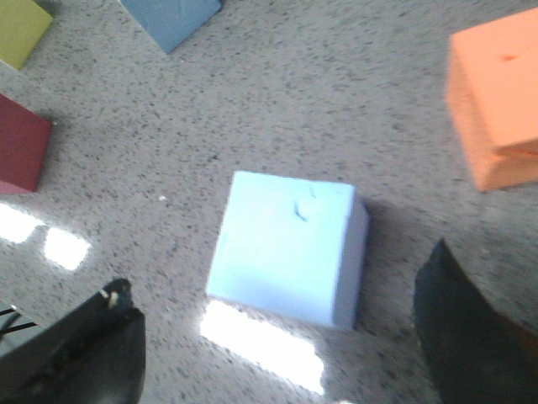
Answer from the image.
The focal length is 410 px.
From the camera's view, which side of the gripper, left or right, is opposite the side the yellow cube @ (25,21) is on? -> Right.
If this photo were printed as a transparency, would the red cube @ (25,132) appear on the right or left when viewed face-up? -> Left.
